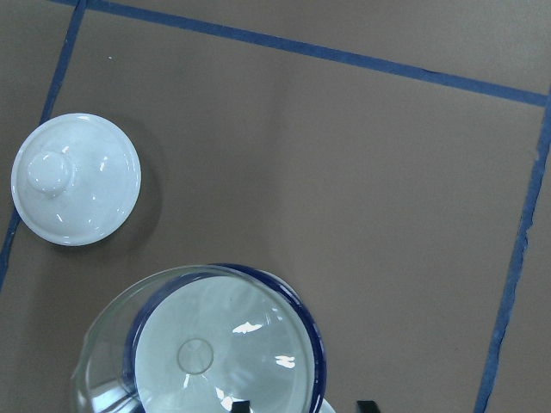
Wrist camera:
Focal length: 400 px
Prompt: What depth would a depth sensor at the camera report for pixel <74, 222>?
a: 135.2 cm
b: 31.1 cm
c: 282.0 cm
d: 64.8 cm
Response: b: 31.1 cm

Prompt: depth of pixel <46, 247>
a: 33.2 cm
b: 19.0 cm
c: 10.9 cm
Response: a: 33.2 cm

Prompt: What's the distance from my viewpoint to pixel <457, 52>?
a: 19.9 cm
b: 12.6 cm
c: 31.4 cm
Response: c: 31.4 cm

Prompt: How far into the scene is pixel <182, 246>, counting from the camera?
a: 10.2 cm
b: 32.1 cm
c: 18.1 cm
d: 5.8 cm
Response: b: 32.1 cm

Prompt: Find the real distance, not the image one, between pixel <74, 222> and pixel <411, 93>.
a: 60.6 cm
b: 13.1 cm
c: 28.2 cm
d: 6.1 cm
Response: c: 28.2 cm

